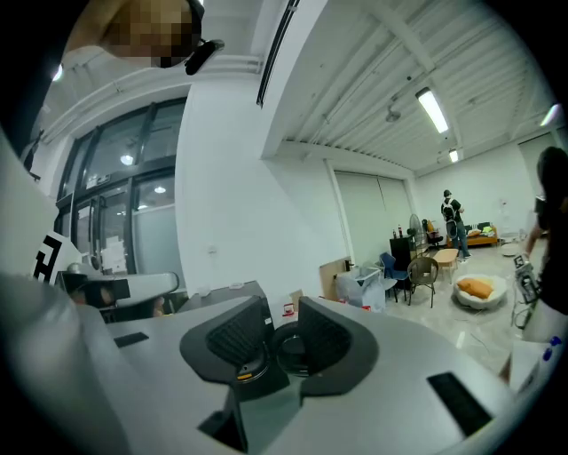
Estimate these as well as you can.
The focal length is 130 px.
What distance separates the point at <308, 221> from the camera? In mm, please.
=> 1795 millimetres or so.
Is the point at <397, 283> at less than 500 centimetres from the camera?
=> yes
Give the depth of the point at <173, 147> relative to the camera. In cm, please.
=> I'd say 154.3 centimetres.
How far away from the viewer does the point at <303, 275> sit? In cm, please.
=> 166.1 centimetres or so.
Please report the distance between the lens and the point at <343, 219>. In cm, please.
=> The depth is 198.4 centimetres.
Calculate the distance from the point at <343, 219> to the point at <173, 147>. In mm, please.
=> About 2885 millimetres.
